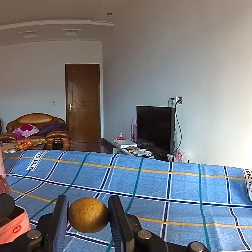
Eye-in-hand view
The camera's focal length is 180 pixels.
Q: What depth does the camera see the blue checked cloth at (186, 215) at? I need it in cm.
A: 30.0
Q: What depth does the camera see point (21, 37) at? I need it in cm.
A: 332.9
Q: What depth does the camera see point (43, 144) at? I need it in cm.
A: 279.1
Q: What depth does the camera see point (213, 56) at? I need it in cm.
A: 126.7
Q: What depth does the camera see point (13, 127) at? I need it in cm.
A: 333.4
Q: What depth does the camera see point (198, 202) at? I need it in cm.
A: 34.5
